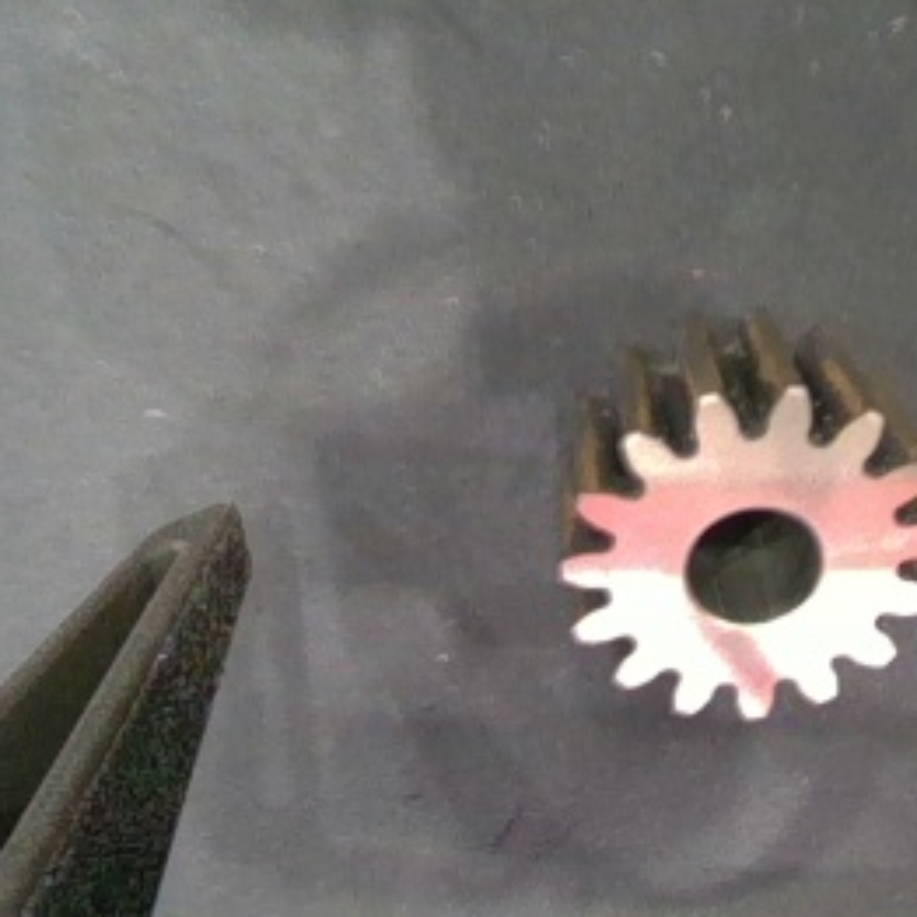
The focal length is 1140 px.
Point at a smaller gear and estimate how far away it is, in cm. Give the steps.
Location: (750, 505)
Opposite edges: (737, 697), (779, 336)
Size in the image = sqrt((779 - 737)^2 + (697 - 336)^2) = 363 px
True size ≈ 4.3 cm
Depth = focal length * true size / size in the image = 1140 * 4.3 / 363 = 13.5 cm
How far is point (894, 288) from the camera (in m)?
0.137
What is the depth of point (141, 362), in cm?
13.9
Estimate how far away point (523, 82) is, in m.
0.124
